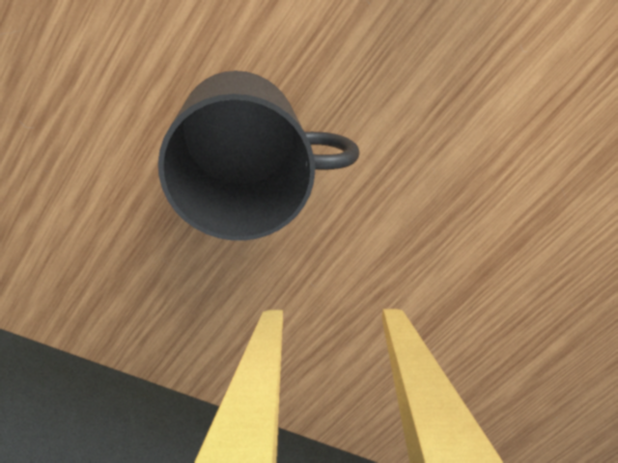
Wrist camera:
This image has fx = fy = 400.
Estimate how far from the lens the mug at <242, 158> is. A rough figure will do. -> approximately 32 centimeters
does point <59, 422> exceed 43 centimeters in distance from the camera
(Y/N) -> Y
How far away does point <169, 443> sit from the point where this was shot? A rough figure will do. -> approximately 63 centimeters
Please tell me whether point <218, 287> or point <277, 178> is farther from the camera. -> point <218, 287>
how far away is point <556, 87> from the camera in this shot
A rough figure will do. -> approximately 33 centimeters
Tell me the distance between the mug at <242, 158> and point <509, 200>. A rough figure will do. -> approximately 25 centimeters
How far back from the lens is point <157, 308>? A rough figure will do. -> approximately 38 centimeters
